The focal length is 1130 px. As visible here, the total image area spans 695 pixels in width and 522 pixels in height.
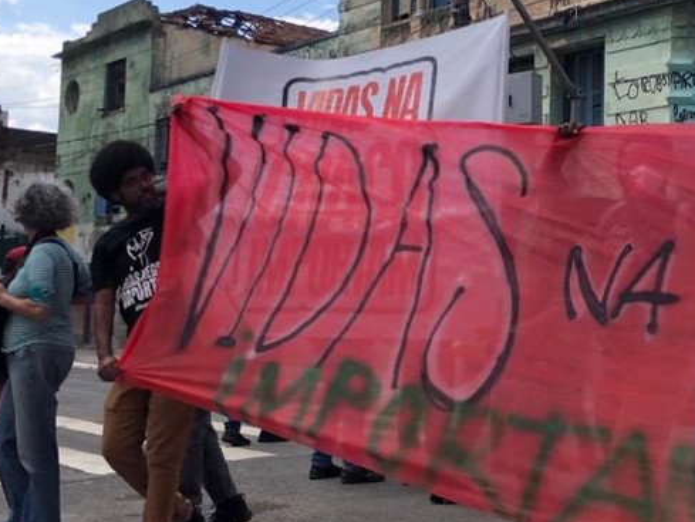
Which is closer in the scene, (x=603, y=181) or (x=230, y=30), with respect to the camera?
(x=603, y=181)

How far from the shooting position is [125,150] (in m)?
4.96

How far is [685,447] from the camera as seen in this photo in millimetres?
3386

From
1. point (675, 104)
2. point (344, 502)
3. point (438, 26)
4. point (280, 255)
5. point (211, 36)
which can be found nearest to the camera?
point (280, 255)

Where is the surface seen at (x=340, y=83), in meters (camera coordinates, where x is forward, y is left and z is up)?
(7.36, 0.05, 1.16)

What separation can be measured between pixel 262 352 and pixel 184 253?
0.59m

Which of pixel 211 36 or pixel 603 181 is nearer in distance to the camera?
pixel 603 181

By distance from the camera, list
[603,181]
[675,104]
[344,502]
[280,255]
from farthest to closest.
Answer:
[675,104] → [344,502] → [280,255] → [603,181]

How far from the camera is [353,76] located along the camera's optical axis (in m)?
7.23

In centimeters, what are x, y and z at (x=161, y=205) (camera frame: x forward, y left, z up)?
(501, 81, 25)

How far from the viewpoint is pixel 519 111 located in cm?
1029

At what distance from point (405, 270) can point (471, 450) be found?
720 millimetres

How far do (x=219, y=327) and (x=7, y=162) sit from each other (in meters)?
36.0

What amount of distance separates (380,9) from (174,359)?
17524mm

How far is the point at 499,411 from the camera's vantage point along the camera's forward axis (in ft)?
12.5

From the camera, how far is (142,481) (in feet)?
16.2

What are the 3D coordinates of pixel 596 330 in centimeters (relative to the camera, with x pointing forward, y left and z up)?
(366, -81, -23)

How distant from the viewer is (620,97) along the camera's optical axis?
54.7 ft

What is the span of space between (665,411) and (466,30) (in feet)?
11.2

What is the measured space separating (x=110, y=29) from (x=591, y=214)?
95.1 ft

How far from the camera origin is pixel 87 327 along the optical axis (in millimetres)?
29510

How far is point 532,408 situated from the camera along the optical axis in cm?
375

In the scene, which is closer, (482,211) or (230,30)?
(482,211)
